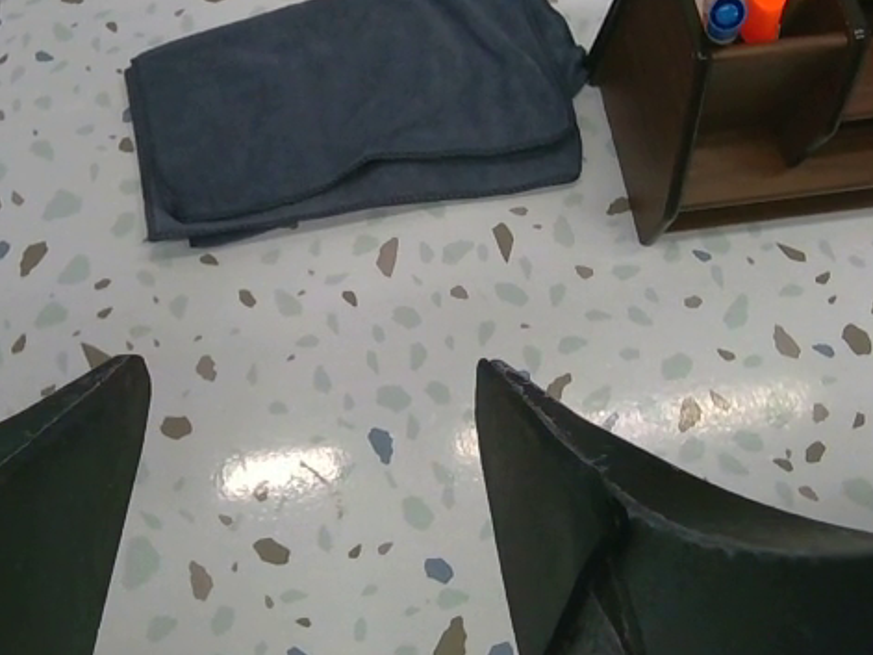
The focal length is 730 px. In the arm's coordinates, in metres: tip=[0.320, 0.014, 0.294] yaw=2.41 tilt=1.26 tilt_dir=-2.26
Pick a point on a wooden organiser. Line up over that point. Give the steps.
Wooden organiser: at (809, 121)
Going straight down, the gripper lands at: (383, 498)
Gap right in the picture: about 0.239 m
Gap up in the picture: about 0.183 m
Picture right, in the arm's axes = (cos(yaw), sin(yaw)) = (cos(2.41), sin(2.41)) = (-0.744, 0.668)
Picture up, in the arm's axes = (-sin(yaw), cos(yaw)) = (-0.668, -0.744)
Move = gap right * picture right + gap up * picture up = 0.239 * (-0.744, 0.668) + 0.183 * (-0.668, -0.744) = (-0.300, 0.024) m
Target = tip + move = (0.320, 0.014) + (-0.300, 0.024) = (0.020, 0.038) m
Distance to move = sqrt((-0.300)^2 + 0.024^2) = 0.301 m
Already lined up (within 0.02 m)? 0.301 >= 0.02, so no
